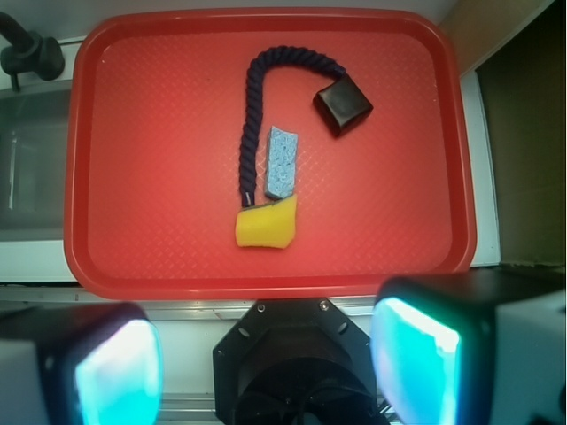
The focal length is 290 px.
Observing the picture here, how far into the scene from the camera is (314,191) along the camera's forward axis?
11.94 inches

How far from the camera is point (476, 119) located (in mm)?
317

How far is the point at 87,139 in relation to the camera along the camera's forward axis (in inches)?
11.77

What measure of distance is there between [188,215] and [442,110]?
0.978 feet

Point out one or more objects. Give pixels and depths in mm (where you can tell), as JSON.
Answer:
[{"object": "grey faucet", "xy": [26, 50], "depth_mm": 276}, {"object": "dark navy rope", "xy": [257, 106]}, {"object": "yellow sponge", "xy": [266, 222], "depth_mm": 288}, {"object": "black box", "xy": [341, 104], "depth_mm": 293}, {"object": "red tray", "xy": [159, 158], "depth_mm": 303}]

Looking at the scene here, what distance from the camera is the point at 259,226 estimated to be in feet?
0.945

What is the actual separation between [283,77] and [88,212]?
0.251m

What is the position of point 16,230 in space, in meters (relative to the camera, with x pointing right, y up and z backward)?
(-0.282, -0.015, -0.303)

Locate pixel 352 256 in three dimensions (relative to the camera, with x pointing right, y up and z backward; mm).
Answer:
(85, -40, -298)

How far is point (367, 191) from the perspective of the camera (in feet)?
0.999

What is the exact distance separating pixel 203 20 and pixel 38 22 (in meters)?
0.190

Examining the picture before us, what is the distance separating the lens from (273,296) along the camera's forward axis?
278mm

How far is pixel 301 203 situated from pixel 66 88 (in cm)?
29.8

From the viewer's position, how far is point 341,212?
0.302 metres

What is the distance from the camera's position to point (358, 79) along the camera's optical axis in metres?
0.316
